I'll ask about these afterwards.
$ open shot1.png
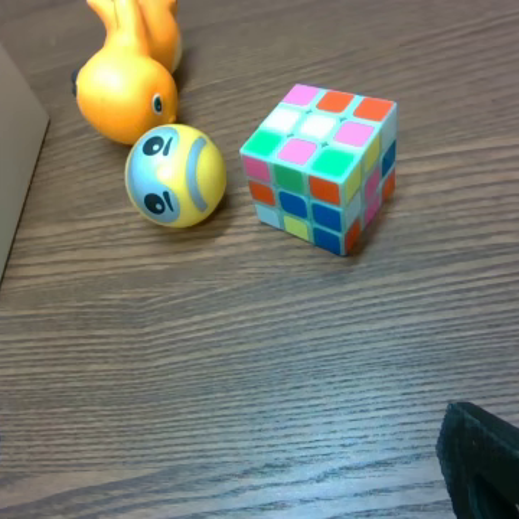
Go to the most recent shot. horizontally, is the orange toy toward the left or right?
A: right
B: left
B: left

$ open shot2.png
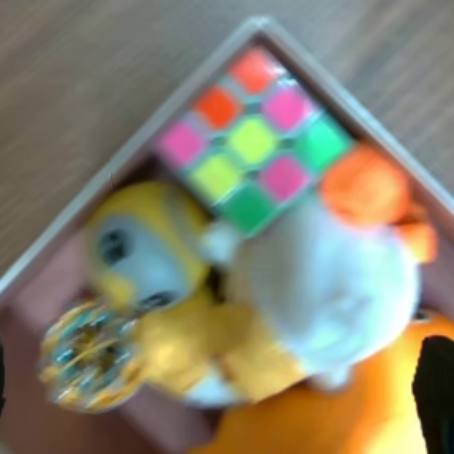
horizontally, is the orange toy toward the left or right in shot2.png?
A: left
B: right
B: right

